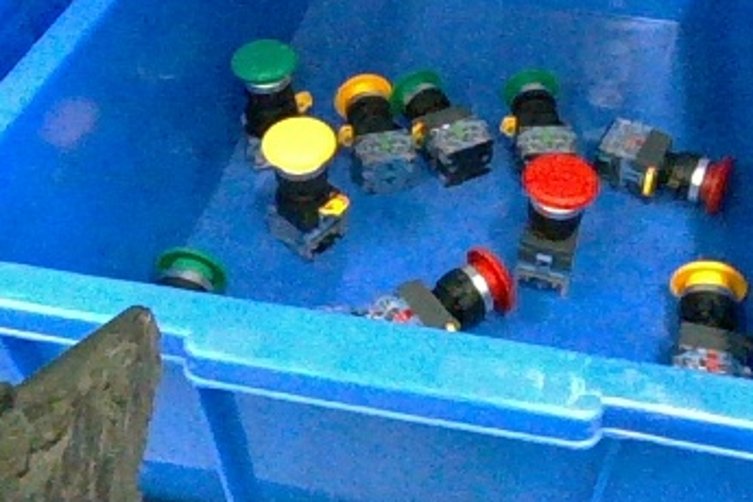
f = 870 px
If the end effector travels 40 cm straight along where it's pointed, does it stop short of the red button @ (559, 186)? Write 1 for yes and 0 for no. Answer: 0
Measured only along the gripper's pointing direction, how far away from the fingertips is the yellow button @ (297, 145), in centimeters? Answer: roughly 33 cm
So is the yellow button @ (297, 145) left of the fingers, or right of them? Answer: left
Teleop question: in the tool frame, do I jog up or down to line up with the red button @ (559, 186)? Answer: down
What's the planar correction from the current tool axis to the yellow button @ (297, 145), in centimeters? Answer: 8 cm to the left and 15 cm down
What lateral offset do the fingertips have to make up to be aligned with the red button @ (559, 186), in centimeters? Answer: 6 cm to the right
